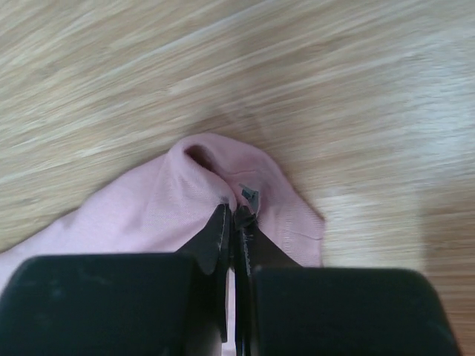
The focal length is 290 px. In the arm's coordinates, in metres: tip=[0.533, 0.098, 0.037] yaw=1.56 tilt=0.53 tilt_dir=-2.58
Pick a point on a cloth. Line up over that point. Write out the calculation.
Cloth: pixel (156, 207)
Where the gripper would land: (235, 209)
Gap right in the image ≈ -0.054 m
Gap up in the image ≈ -0.013 m
Image right, in the arm's axes = (cos(yaw), sin(yaw)) = (cos(1.56), sin(1.56)) = (0.011, 1.000)
Image up, in the arm's axes = (-sin(yaw), cos(yaw)) = (-1.000, 0.011)
Move = gap right × image right + gap up × image up = -0.054 × (0.011, 1.000) + (-0.013) × (-1.000, 0.011) = (0.012, -0.054) m
Target = tip + move = (0.533, 0.098) + (0.012, -0.054) = (0.545, 0.044) m
Distance to move = √(0.012² + (-0.054)²) = 0.055 m
Lined up to begin with (within 0.02 m)? 0.055 ≥ 0.02, so no
